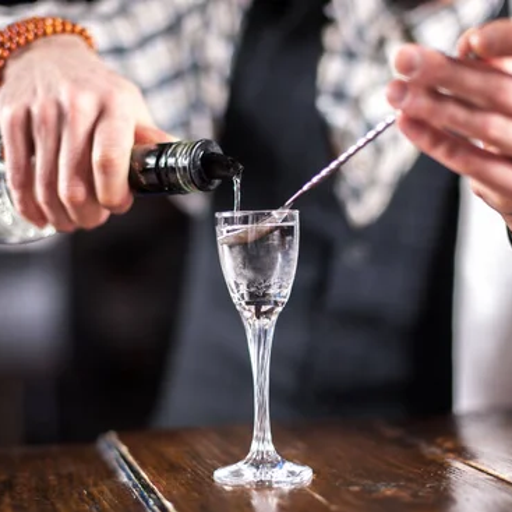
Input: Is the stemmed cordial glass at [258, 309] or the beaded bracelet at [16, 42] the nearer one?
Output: the stemmed cordial glass
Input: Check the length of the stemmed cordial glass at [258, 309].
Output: 16.7 cm
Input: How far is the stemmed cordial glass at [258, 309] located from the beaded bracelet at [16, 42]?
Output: 29.9 cm
